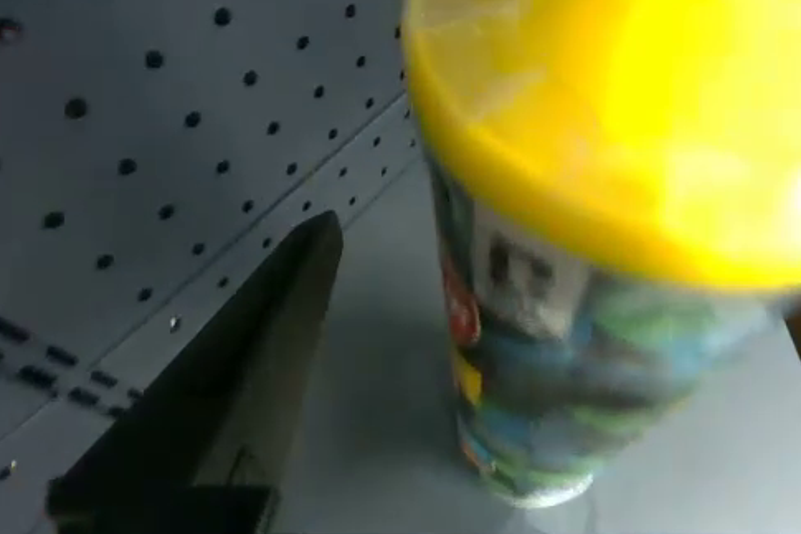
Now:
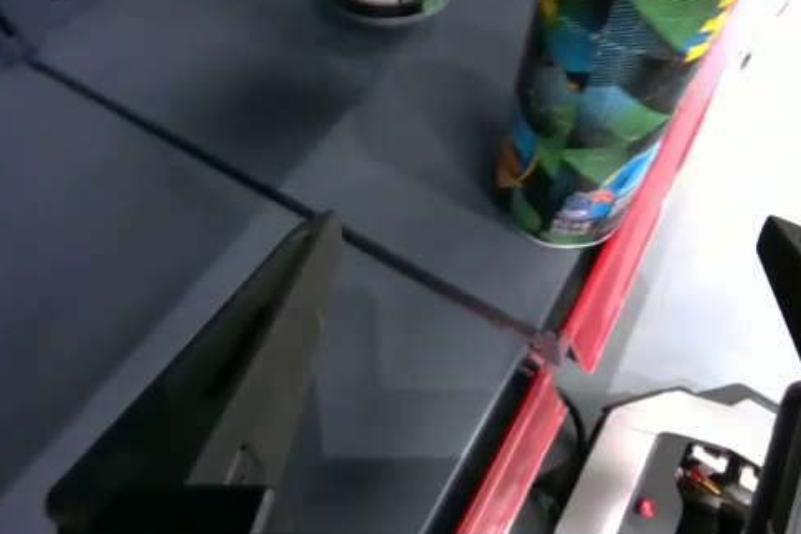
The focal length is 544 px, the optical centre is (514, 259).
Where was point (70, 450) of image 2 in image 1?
out of view
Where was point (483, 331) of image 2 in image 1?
out of view
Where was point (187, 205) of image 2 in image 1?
out of view
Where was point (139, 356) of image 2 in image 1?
out of view
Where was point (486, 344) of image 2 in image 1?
out of view
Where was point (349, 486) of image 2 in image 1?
out of view
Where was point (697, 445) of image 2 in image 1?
out of view
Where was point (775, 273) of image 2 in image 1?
on the gripper
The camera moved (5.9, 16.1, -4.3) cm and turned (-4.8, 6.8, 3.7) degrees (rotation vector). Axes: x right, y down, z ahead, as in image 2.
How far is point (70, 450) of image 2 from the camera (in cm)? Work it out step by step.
Match in image 1: out of view, so can't triangulate
Depth by eye ≈ 19.4 cm
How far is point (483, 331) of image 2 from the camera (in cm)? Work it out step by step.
Match in image 1: out of view, so can't triangulate
Depth by eye ≈ 23.1 cm
